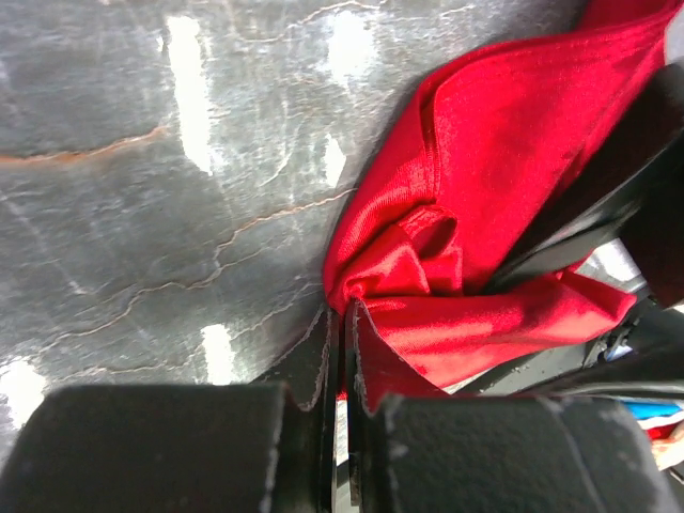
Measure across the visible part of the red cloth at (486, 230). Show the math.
True span ≈ 14.3 cm
Edges: (463, 378), (517, 42)
Span in the image = √((517 − 463)² + (378 − 42)²) = 340 px
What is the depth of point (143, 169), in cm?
9.2
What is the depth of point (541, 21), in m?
0.147
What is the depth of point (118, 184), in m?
0.090
